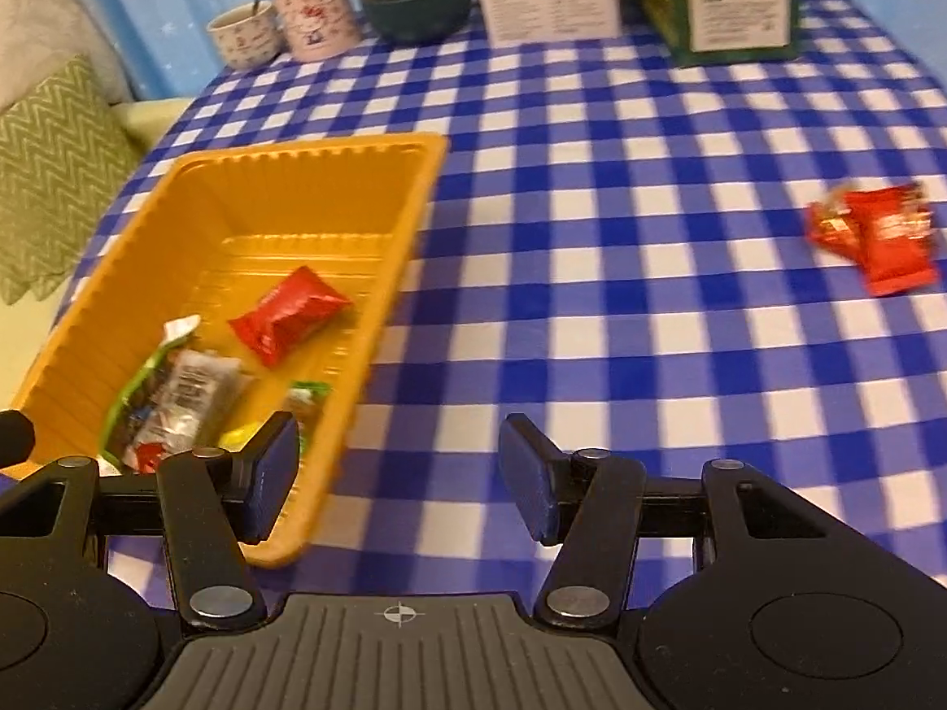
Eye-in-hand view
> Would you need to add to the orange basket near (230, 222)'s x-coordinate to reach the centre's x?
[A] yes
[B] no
A
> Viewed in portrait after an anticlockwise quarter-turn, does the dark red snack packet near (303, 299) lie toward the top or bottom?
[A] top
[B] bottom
B
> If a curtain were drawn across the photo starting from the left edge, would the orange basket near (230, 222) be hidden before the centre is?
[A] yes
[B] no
A
